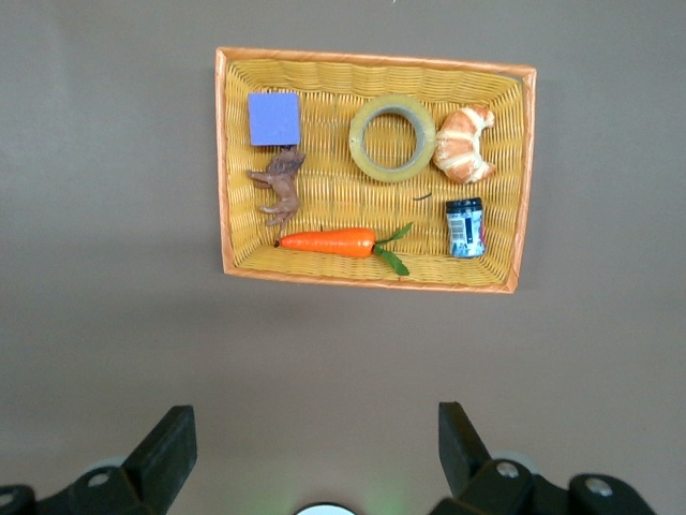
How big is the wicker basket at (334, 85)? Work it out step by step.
True size ~ 39.7 cm
Edge pixels: (219, 162), (530, 179)
Size in the image = sqrt((530 - 219)**2 + (179 - 162)**2) = 311 px
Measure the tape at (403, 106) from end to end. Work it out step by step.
True size ~ 11.0 cm
Edge pixels: (392, 94), (392, 181)
Size in the image = 181 - 94 = 87 px
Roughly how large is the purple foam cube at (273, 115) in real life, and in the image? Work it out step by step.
True size ~ 6.1 cm
Edge pixels: (273, 93), (275, 145)
Size in the image = sqrt((275 - 273)**2 + (145 - 93)**2) = 52 px
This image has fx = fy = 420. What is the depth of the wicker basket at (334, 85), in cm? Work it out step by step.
Depth = focal length * true size / size in the image = 420 * 39.7 / 311 = 53.6 cm
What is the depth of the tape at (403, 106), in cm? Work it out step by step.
Depth = focal length * true size / size in the image = 420 * 11.0 / 87 = 53.1 cm
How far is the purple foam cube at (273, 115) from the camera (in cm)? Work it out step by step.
Depth = focal length * true size / size in the image = 420 * 6.1 / 52 = 49.3 cm
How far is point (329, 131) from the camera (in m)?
0.573
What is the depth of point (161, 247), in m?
0.603
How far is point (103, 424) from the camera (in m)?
0.653
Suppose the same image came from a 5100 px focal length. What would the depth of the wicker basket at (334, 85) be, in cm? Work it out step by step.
Depth = focal length * true size / size in the image = 5100 * 39.7 / 311 = 651.0 cm
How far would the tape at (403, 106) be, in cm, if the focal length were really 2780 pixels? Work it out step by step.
Depth = focal length * true size / size in the image = 2780 * 11.0 / 87 = 351.5 cm
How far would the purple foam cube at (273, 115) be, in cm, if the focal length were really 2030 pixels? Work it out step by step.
Depth = focal length * true size / size in the image = 2030 * 6.1 / 52 = 238.1 cm
